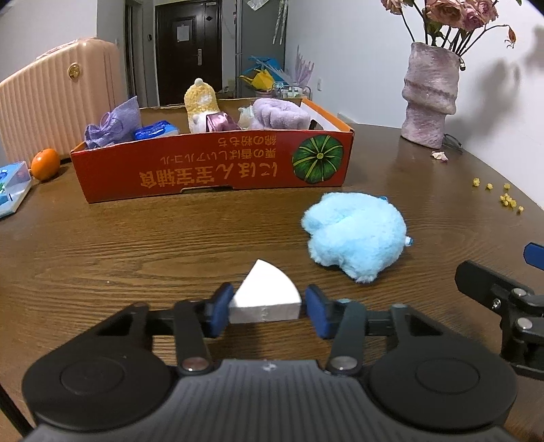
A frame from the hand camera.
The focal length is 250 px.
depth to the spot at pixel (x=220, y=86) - 4104 mm.
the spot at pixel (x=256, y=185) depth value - 286 mm.
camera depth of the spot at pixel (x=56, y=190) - 298 mm.
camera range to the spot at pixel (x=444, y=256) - 208 mm.
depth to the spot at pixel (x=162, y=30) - 3167 mm.
